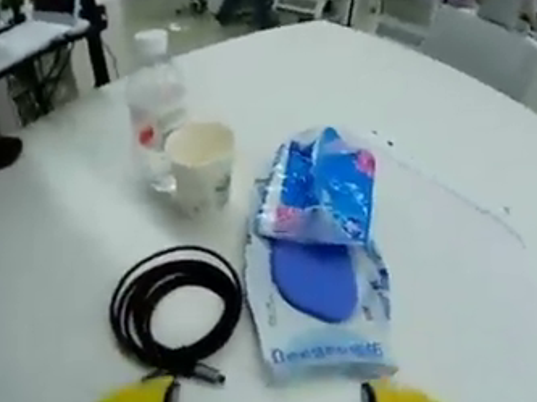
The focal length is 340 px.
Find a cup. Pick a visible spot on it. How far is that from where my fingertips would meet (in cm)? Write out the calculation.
Where the fingertips would meet: pixel (295, 373), depth ≈ 12.8 cm
Cup: pixel (199, 149), depth ≈ 31.9 cm
Forward = object depth − fingertip depth = 31.9 − 12.8 = 19.1 cm
Right of the fingertips ≈ -7.8 cm
Down from the fingertips ≈ -14.0 cm
Straight-line distance = √(forward² + right² + down²) = √(19.1² + (-7.8)² + (-14.0)²) = 24.9 cm
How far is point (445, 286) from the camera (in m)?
0.307
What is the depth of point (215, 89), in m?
0.550
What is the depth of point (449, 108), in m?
0.582
